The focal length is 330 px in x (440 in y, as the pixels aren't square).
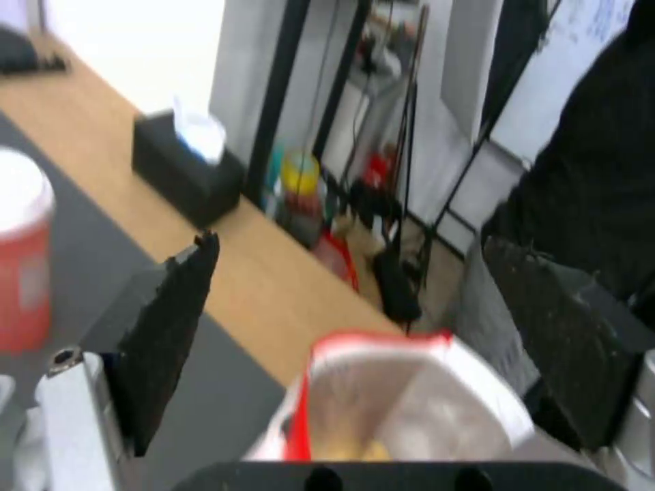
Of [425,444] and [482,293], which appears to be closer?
[425,444]

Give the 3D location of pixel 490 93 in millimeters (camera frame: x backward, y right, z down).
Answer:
(-1509, 752, -522)

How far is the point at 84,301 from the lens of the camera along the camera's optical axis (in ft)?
1.662

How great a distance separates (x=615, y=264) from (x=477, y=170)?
1923mm

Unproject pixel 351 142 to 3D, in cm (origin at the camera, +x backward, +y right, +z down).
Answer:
(-179.4, 13.3, -41.9)

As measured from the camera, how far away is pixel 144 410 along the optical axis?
0.255 ft

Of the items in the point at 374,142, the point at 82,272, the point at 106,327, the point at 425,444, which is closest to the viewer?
the point at 106,327

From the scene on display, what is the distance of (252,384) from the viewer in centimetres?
53.7

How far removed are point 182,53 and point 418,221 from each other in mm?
2410

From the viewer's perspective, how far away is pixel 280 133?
1.055m

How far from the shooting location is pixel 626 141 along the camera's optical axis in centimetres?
64.2

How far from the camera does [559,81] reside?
2045 mm

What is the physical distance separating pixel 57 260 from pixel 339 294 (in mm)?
515

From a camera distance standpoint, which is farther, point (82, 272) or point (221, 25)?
point (221, 25)

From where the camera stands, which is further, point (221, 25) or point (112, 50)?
point (112, 50)

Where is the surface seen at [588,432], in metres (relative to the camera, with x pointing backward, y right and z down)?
(-0.083, 0.066, 0.036)

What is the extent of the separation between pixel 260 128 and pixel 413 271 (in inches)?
61.41

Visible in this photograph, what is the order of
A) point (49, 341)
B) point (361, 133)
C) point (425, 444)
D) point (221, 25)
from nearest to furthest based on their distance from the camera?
point (425, 444), point (49, 341), point (221, 25), point (361, 133)

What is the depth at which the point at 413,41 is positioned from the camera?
2.247 meters

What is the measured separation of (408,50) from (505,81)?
913 mm

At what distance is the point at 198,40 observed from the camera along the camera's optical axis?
0.731 m

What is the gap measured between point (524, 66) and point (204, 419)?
1.657 meters

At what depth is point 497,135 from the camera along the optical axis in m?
2.297
